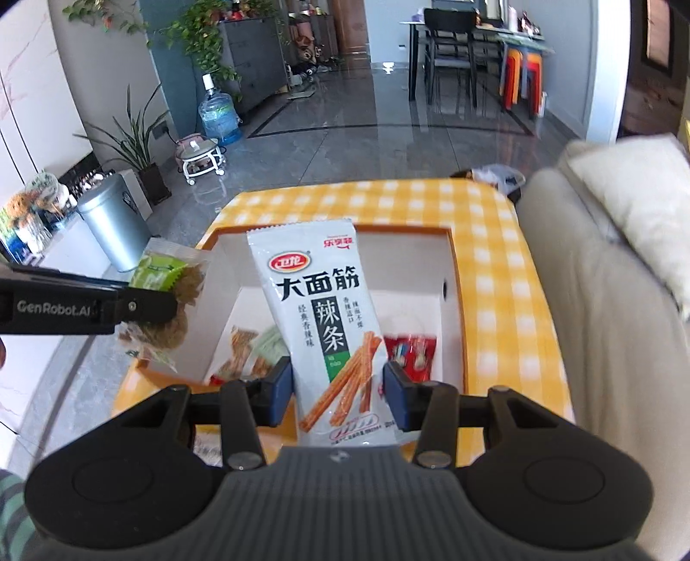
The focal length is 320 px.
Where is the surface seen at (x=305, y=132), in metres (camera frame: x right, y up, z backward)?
(-0.250, 1.116, -2.073)

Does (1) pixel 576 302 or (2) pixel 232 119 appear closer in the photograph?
(1) pixel 576 302

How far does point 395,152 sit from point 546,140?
3.807 ft

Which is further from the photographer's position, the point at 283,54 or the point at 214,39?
the point at 283,54

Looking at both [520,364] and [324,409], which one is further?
[520,364]

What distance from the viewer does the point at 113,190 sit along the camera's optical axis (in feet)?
3.402

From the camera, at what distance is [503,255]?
0.460 m

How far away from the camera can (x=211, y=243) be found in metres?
0.388

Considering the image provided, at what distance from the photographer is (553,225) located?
1.950 ft

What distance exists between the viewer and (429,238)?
13.95 inches

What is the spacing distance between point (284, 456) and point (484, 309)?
0.398 metres

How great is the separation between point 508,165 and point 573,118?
0.920 m

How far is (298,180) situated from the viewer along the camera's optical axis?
1.575 meters

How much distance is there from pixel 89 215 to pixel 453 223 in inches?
52.70

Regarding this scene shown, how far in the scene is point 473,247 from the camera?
18.79 inches

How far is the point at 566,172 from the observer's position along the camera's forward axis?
63.2 cm

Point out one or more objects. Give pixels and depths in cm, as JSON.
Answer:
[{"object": "box", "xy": [457, 311], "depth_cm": 28.5}, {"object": "metal bin", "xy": [112, 220], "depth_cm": 108.5}, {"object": "white spicy-strip packet", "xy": [321, 319], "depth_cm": 14.7}]

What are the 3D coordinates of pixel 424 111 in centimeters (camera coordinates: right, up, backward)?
(65.0, 139.9, -218.5)
